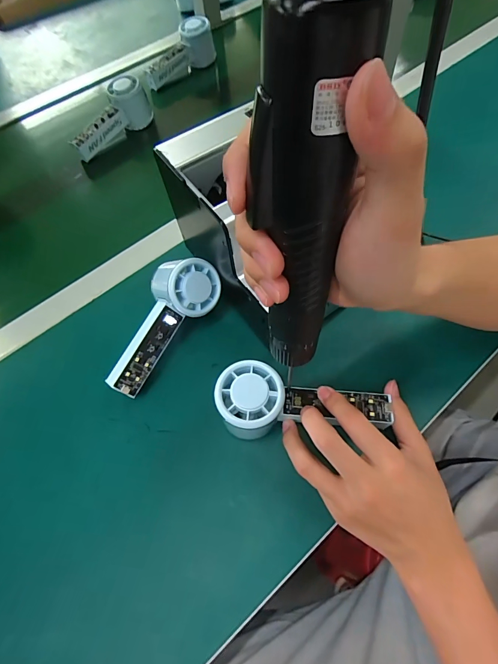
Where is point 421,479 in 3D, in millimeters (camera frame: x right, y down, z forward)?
(131, 112, 271)

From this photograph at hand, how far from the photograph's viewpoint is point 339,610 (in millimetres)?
459

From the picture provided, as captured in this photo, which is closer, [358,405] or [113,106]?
[358,405]

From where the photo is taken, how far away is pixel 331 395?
11.97 inches

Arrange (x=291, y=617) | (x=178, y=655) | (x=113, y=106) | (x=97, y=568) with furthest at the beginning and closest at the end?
(x=113, y=106), (x=291, y=617), (x=97, y=568), (x=178, y=655)

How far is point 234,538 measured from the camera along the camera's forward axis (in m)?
0.307

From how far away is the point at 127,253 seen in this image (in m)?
0.453

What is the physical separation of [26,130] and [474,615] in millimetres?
948

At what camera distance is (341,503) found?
0.885ft

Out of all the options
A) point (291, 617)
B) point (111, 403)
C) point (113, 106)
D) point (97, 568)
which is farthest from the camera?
point (113, 106)

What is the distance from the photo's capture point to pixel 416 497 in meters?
0.262

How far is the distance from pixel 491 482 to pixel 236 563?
0.299 metres

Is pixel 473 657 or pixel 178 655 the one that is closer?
pixel 473 657

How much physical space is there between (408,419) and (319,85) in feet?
0.927

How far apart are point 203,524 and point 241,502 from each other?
3.7 cm

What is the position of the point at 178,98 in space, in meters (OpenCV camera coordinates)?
(-0.133, -0.443, 0.662)

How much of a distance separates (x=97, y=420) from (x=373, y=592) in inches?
15.42

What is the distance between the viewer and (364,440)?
0.273 m

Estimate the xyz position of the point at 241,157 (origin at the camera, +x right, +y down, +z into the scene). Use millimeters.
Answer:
(-3, -73, 146)

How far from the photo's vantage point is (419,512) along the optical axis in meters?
0.263

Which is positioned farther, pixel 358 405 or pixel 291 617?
pixel 291 617

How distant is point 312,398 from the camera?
31.3 centimetres

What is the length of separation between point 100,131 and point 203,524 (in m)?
0.566
